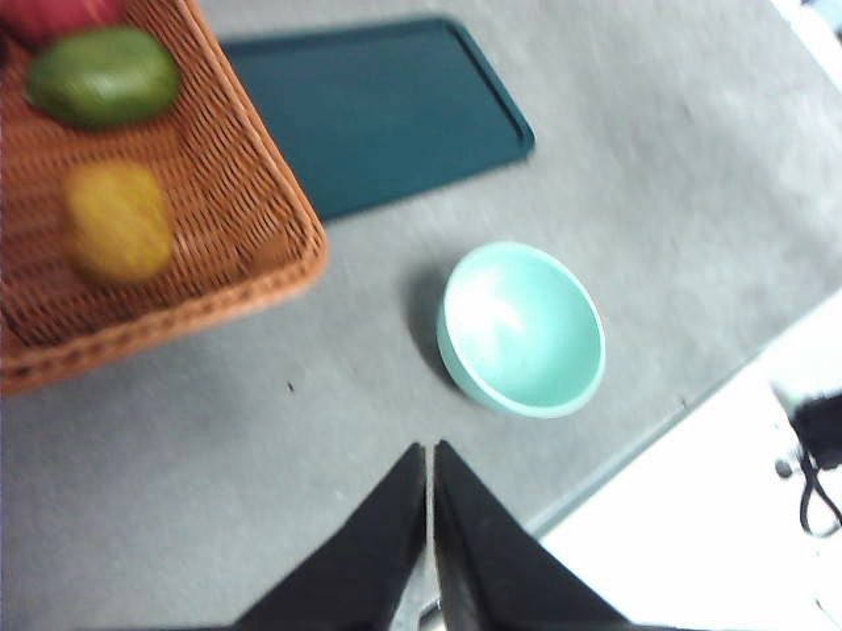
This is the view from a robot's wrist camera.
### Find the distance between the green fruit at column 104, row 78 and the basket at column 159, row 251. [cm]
About 11 cm

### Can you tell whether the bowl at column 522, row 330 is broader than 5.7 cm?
Yes

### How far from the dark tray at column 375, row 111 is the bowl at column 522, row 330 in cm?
About 21 cm

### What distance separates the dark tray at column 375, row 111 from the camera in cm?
About 48 cm

